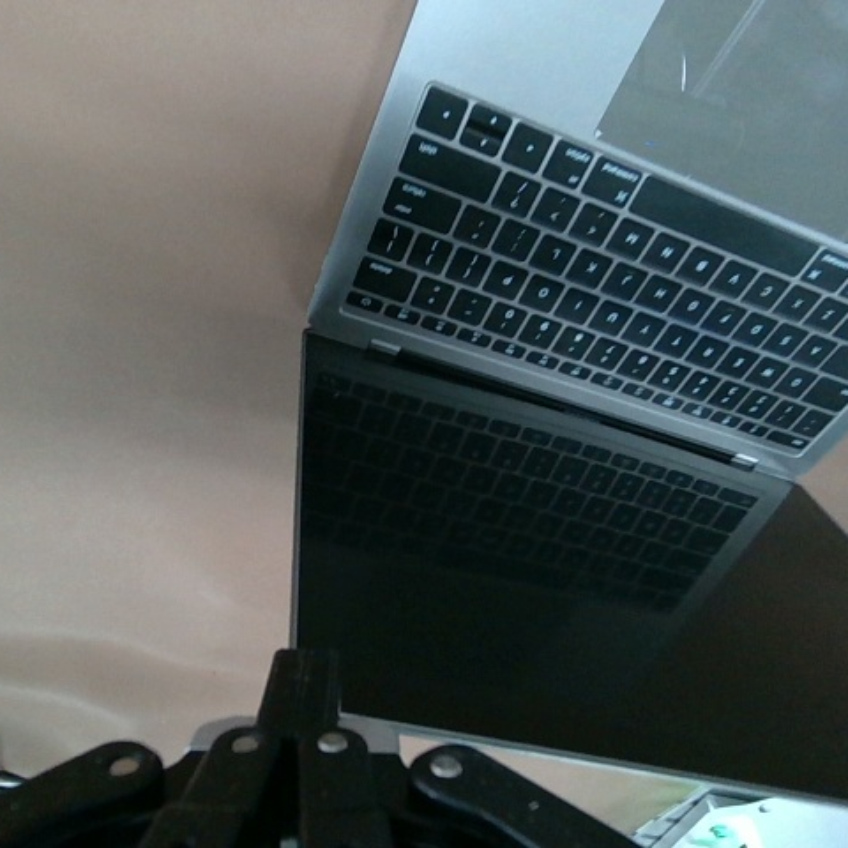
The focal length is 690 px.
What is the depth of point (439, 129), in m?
0.271
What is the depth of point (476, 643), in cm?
19.6
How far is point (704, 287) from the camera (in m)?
0.316
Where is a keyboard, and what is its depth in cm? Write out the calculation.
Pixel: (525, 246)
Edges: (601, 388), (676, 186)
Apparent span = sqrt((676 - 601)**2 + (388 - 186)**2) = 215 px
Real span ~ 10.1 cm
Distance = focal length * real span / apparent span = 690 * 10.1 / 215 = 32.4 cm
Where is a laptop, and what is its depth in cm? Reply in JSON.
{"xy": [631, 211], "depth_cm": 29.2}
